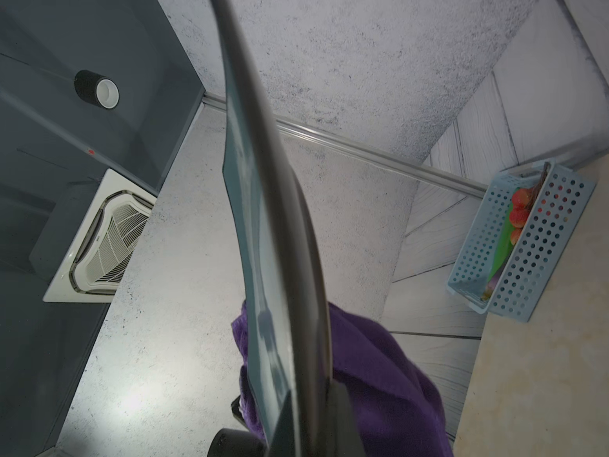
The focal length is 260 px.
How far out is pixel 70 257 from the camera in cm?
140.7

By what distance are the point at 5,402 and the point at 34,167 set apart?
56.70 inches

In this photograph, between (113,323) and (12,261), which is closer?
(113,323)

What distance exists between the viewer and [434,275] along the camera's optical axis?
0.666m

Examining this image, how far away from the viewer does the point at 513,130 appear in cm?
51.6

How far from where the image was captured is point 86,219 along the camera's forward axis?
1434mm

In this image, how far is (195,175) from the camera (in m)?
0.730

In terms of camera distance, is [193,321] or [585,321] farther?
[193,321]

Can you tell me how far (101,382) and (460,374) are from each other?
871mm

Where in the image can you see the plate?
(269,237)

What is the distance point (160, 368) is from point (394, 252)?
64.1 cm

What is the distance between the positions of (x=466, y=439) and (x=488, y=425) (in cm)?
6.7

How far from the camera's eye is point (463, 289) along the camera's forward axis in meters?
0.634

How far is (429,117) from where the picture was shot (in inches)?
22.30

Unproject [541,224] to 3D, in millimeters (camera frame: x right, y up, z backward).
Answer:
(411, 6, -459)

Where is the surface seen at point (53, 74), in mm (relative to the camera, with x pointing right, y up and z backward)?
(-1433, 817, -1538)

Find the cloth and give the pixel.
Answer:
(379, 360)

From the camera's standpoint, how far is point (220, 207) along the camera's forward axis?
71.0 centimetres
